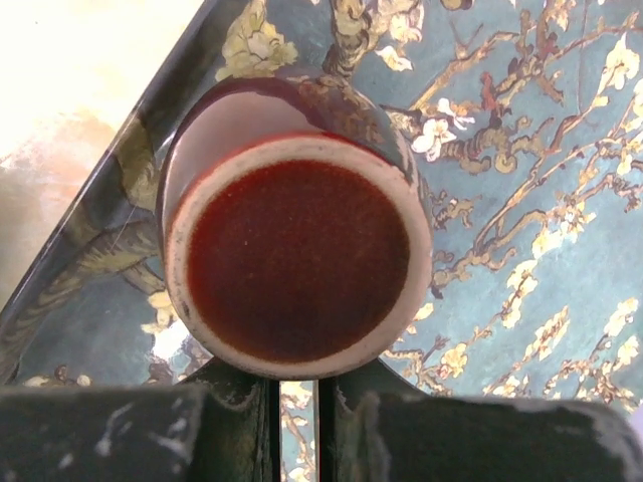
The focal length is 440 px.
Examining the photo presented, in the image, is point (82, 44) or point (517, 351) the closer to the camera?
point (82, 44)

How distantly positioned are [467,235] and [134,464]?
0.178m

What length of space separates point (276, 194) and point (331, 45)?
0.318ft

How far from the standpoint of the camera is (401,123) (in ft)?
0.535

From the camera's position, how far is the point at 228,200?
0.069m

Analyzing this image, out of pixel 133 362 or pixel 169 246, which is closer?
pixel 169 246

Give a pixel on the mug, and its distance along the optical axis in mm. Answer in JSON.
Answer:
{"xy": [299, 261], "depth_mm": 74}

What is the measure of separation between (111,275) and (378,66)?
11.8 centimetres

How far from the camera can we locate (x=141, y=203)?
143 mm

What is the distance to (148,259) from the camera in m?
0.149

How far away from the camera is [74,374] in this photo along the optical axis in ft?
0.501

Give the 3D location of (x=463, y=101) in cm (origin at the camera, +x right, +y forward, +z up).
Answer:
(5.5, 16.9, 5.4)

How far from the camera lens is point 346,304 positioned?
7.7 cm

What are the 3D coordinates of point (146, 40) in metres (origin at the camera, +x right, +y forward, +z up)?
(-0.054, 0.133, 0.062)

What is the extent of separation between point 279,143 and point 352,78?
9.6cm

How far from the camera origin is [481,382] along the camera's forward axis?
8.81 inches

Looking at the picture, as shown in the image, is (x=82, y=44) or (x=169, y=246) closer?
(x=169, y=246)

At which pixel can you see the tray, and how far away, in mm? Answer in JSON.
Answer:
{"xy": [591, 150], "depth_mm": 199}

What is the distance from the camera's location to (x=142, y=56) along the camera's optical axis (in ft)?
0.438
